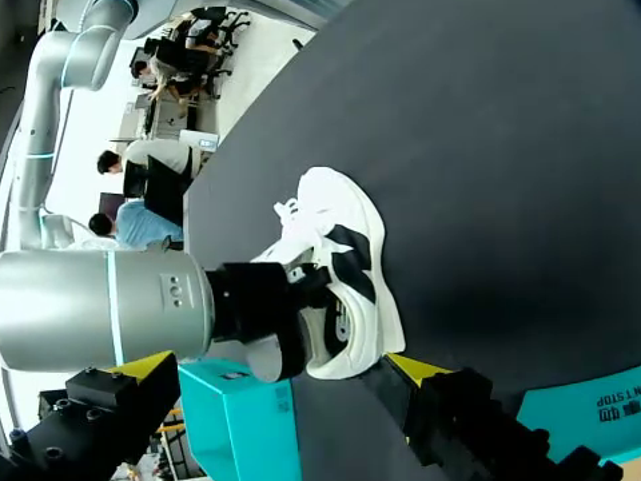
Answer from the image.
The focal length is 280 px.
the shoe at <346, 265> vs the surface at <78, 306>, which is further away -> Looks like the shoe at <346, 265>.
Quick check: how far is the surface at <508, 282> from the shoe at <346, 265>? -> Straight line: 19 centimetres.
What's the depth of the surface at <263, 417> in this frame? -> Estimated at 43 centimetres.
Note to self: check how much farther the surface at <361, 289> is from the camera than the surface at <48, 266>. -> Around 19 centimetres, I think.
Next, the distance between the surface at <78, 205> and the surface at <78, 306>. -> roughly 341 centimetres
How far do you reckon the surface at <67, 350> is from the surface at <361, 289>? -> Approximately 29 centimetres.
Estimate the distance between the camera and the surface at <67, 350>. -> The camera is 12 centimetres from the surface at <67, 350>.
